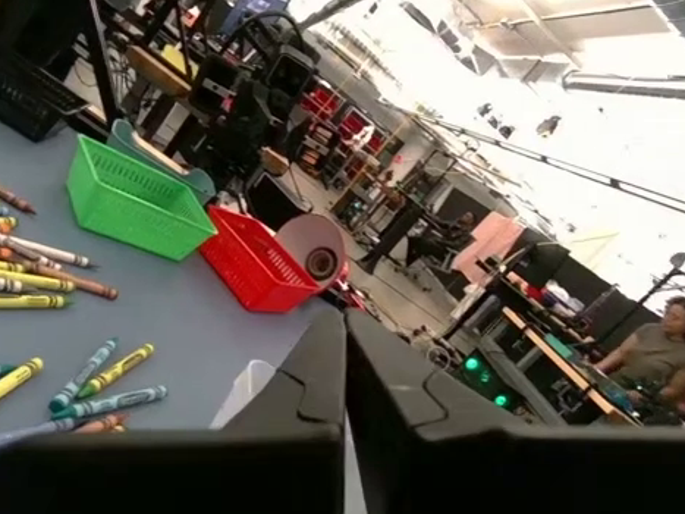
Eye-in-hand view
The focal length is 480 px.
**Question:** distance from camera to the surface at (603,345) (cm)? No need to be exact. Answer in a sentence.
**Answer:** The depth is 319 cm.

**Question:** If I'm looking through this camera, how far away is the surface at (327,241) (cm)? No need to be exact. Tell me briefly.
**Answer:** 75 cm.

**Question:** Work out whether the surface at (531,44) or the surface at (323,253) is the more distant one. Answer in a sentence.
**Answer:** The more distant is the surface at (531,44).

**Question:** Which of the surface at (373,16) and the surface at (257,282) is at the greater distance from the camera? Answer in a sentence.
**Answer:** It's the surface at (373,16).

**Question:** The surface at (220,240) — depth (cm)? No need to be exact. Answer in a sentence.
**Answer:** The depth is 58 cm.

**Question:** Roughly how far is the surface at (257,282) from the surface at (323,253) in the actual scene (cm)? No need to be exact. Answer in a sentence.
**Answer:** It's about 23 cm.

